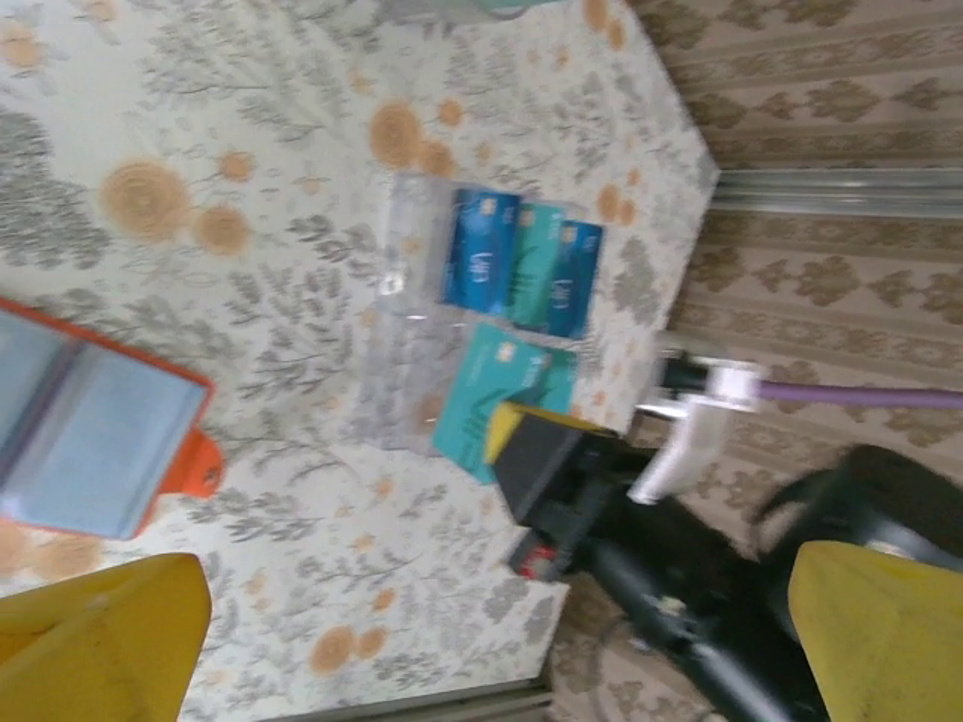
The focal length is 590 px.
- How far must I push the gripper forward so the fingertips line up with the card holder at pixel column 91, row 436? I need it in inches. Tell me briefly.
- About 7 inches.
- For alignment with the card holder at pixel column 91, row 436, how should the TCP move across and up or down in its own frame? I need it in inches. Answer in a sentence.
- It's 8 inches left and 4 inches down.
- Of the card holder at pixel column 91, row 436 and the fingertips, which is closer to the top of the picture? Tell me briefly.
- The card holder at pixel column 91, row 436 is closer to the top edge than the fingertips.
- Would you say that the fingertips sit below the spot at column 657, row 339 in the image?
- Yes.
